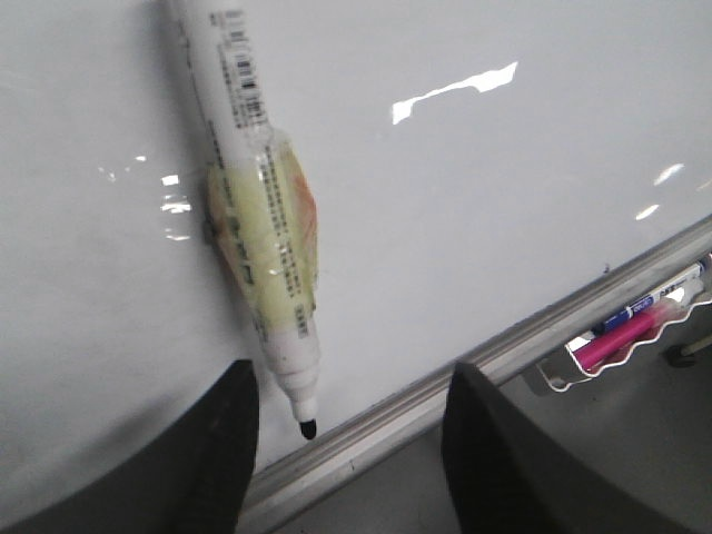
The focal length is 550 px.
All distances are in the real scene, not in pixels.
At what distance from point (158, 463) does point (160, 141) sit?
3.69 inches

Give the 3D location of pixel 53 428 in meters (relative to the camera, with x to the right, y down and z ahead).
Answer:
(-0.079, 0.048, 0.145)

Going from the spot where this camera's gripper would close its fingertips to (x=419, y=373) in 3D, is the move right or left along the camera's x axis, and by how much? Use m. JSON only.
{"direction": "right", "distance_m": 0.024}

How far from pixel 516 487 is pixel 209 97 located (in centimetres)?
10.3

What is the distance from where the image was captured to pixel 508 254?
0.727ft

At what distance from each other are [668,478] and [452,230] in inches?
51.28

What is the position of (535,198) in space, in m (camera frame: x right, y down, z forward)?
(0.073, -0.019, 0.223)

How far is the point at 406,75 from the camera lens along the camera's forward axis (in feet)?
0.590

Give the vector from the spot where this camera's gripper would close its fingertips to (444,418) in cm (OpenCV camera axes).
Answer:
(1.9, 0.4, 0.1)

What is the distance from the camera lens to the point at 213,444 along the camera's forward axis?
7.9 centimetres

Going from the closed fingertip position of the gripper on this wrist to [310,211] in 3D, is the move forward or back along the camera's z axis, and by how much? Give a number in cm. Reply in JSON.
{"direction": "forward", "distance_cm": 4.5}

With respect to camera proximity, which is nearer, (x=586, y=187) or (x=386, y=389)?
(x=386, y=389)

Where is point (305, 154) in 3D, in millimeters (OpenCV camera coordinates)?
(-16, -28, 167)

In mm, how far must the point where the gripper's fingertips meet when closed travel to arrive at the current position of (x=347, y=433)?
84

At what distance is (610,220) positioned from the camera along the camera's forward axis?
25.2cm

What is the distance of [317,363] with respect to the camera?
6.06 inches

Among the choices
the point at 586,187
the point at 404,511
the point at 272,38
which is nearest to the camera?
the point at 272,38

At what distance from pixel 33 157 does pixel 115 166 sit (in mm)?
18

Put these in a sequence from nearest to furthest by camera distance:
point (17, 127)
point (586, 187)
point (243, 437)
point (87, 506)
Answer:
point (87, 506) → point (243, 437) → point (17, 127) → point (586, 187)

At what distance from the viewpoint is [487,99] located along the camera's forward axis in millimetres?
200

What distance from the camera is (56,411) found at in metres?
0.145

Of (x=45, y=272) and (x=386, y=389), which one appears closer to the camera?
(x=45, y=272)

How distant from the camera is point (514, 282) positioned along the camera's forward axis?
0.227m

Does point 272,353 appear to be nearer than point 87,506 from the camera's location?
No

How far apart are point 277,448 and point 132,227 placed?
0.087 meters

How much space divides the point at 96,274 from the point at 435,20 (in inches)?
5.11

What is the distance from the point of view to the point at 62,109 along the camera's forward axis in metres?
0.132
